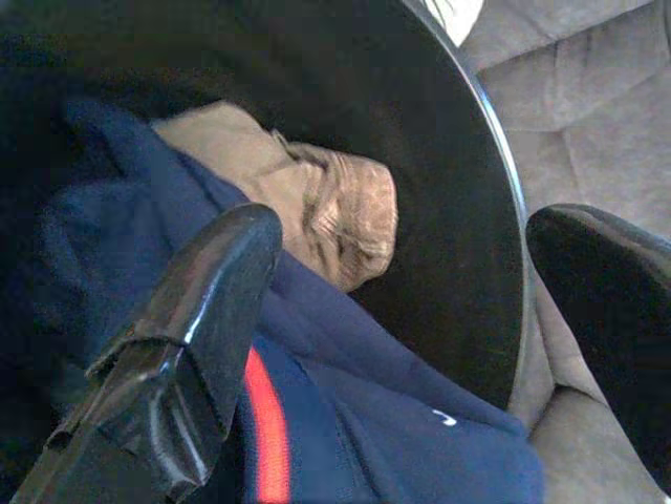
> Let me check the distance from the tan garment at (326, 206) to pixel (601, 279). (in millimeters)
234 millimeters
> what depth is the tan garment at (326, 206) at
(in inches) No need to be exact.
12 inches
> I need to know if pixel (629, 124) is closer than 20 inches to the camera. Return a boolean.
false
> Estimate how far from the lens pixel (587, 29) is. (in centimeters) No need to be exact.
71 centimeters
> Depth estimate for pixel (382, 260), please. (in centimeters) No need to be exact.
33 centimeters
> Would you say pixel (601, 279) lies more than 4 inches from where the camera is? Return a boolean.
false
